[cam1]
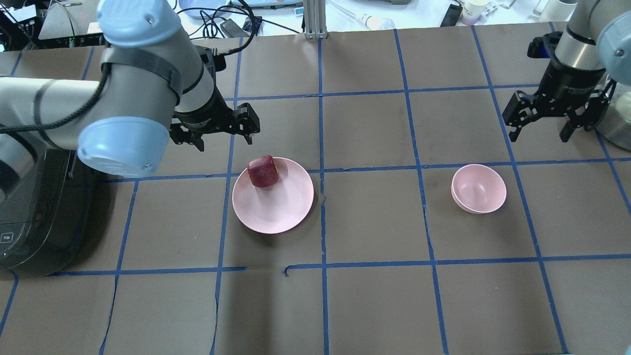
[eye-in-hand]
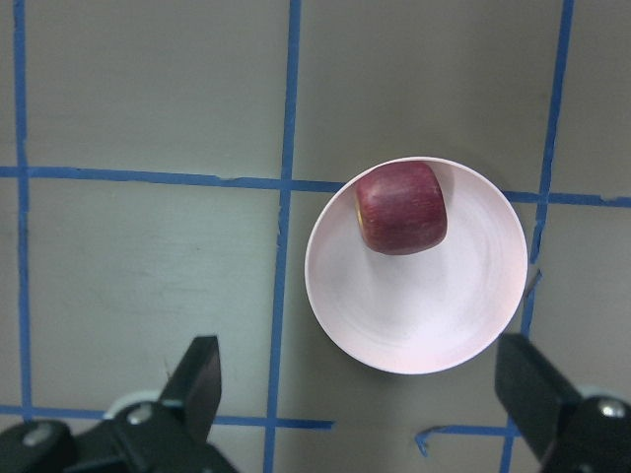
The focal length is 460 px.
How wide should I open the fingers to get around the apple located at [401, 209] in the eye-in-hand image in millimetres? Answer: 66
